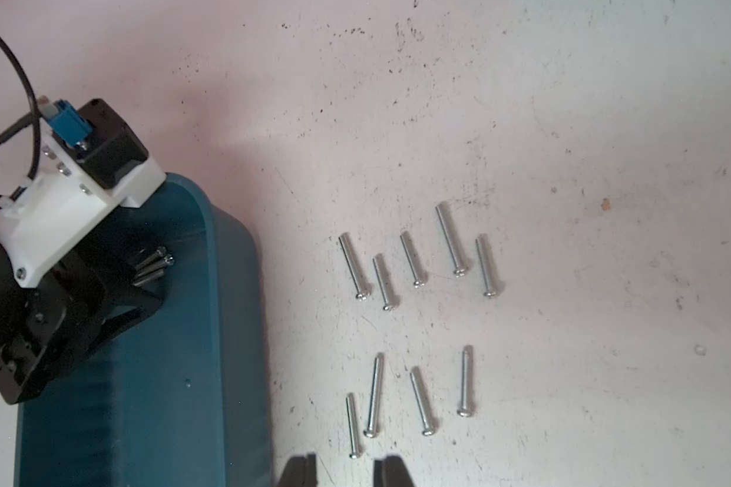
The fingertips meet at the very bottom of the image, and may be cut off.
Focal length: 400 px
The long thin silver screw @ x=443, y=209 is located 7.1 inches from the end effector's fingertips.
